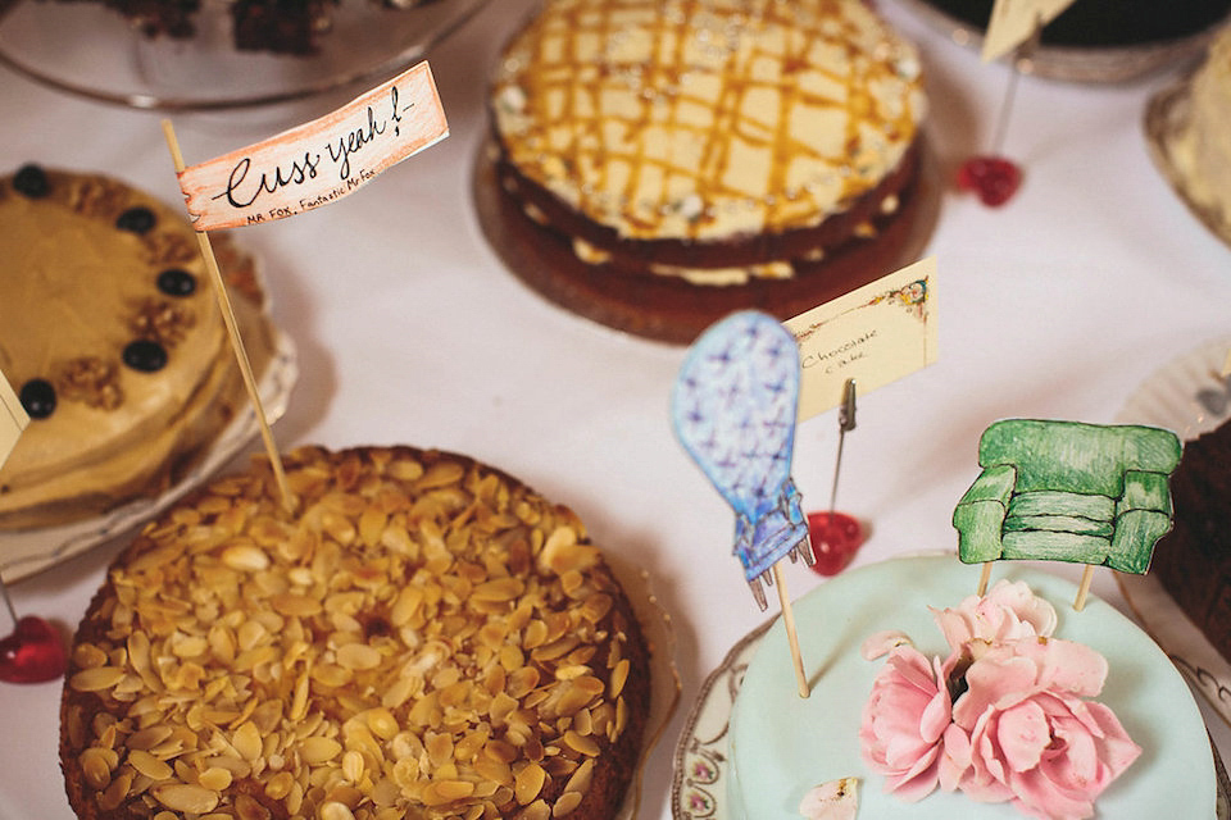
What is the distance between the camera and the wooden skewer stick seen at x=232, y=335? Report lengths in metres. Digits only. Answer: 0.758
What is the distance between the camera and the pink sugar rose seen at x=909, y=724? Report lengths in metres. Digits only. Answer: 0.668
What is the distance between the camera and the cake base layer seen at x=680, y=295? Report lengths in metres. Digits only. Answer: 0.929
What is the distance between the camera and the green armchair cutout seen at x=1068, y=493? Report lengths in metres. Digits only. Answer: 0.684
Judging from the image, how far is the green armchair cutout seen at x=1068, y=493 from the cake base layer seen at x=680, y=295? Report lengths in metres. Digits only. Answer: 0.290
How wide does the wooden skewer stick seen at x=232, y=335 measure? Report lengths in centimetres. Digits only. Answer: 0.3
